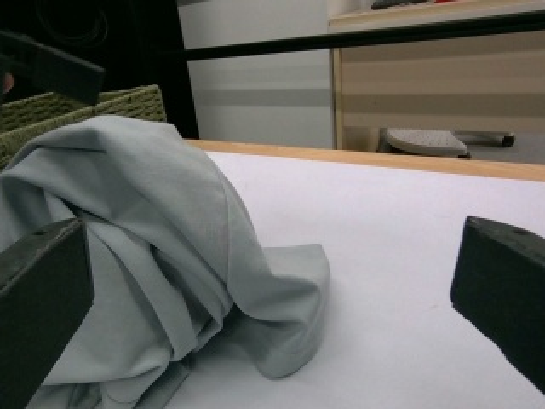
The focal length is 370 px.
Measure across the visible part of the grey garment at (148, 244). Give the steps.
Physical span ≈ 16.2 cm
Edges: (117, 116), (182, 379)
Apparent span = √((182 − 117)² + (379 − 116)²) = 271 px
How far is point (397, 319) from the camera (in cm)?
24.2
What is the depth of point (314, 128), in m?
1.636
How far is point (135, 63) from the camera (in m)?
1.594
